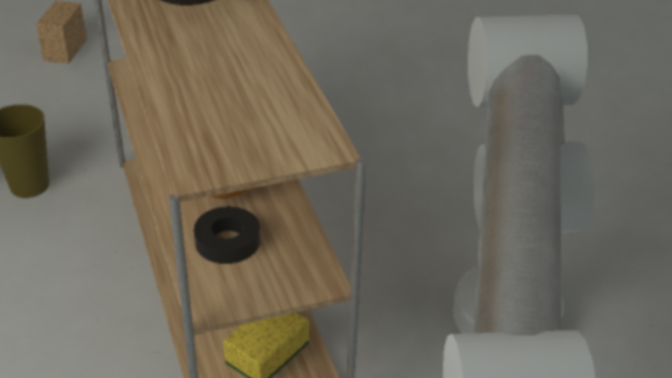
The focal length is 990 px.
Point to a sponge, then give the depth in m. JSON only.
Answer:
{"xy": [266, 346], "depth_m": 1.078}

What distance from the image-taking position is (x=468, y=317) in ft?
3.733

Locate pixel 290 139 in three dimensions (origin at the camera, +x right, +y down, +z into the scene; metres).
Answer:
(-0.040, -0.044, 0.884)

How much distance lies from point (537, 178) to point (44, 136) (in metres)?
0.684

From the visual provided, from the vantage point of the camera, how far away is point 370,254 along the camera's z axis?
1.263 meters

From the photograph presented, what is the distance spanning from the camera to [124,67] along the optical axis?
4.166 feet

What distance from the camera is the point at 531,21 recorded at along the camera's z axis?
1045 mm

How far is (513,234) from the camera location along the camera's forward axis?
0.878m

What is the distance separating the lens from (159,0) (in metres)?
1.071

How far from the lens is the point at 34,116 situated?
1.314 meters

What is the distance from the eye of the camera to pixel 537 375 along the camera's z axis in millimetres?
776

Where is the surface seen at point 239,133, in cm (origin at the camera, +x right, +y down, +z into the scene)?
(-8.6, -5.0, 88.9)
